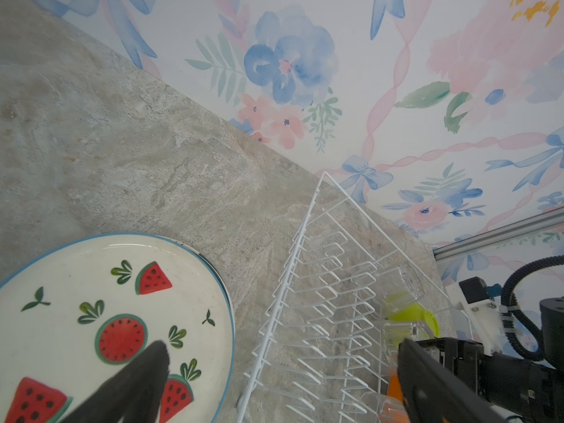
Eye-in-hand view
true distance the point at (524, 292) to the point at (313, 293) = 68.2 centimetres
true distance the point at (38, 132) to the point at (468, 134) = 70.3 centimetres
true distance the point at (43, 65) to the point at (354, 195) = 62.8 centimetres
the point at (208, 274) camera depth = 29.0 centimetres
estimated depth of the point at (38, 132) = 27.4 centimetres
